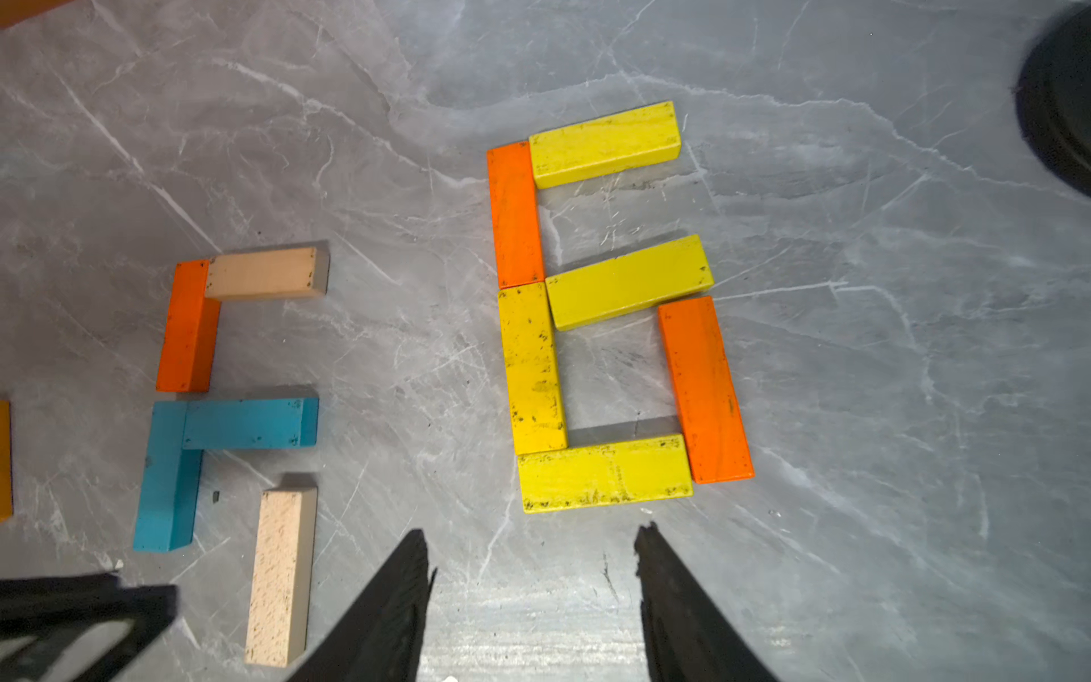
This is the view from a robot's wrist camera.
required jaw opening for the orange block at (710, 418) (meters) ... 0.029
the yellow plank at (634, 138) length (meters) ... 0.090
the orange block at (710, 418) distance from the yellow plank at (634, 138) (meters) ... 0.158
